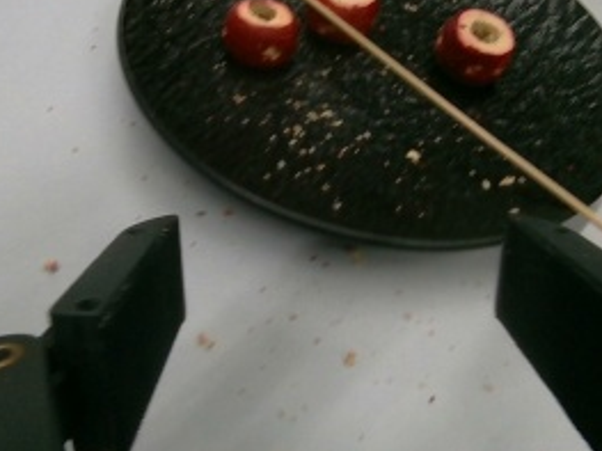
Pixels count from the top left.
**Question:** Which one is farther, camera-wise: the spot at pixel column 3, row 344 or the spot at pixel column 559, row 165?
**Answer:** The farther one is the spot at pixel column 559, row 165.

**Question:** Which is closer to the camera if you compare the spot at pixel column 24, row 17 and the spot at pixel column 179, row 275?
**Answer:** The spot at pixel column 179, row 275.

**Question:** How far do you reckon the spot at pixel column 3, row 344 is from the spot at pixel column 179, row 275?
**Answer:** Around 3.5 cm.

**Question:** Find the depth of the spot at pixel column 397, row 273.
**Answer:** Around 16.8 cm.

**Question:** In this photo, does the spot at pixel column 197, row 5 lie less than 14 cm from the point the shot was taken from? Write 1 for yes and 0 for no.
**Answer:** 0

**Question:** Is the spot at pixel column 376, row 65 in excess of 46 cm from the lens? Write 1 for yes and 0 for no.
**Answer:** 0

